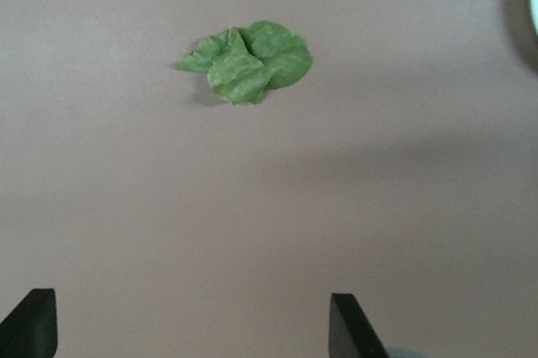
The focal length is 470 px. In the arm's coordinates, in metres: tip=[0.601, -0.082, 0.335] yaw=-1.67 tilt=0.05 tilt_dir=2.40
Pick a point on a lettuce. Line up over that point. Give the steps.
Lettuce: pixel (247, 62)
Spot straight below the gripper: (223, 157)
Offset right in the image ≈ 0.026 m
Offset up in the image ≈ 0.099 m
Image right, in the arm's axes = (cos(yaw), sin(yaw)) = (cos(-1.67), sin(-1.67)) = (-0.099, -0.995)
Image up, in the arm's axes = (-sin(yaw), cos(yaw)) = (0.995, -0.099)
Move = offset right × image right + offset up × image up = 0.026 × (-0.099, -0.995) + 0.099 × (0.995, -0.099) = (0.096, -0.036) m
Target = tip + move = (0.601, -0.082) + (0.096, -0.036) = (0.697, -0.118) m
Distance to move = √(0.096² + (-0.036)²) = 0.103 m
Lined up to begin with (within 0.02 m)? 0.103 ≥ 0.02, so no
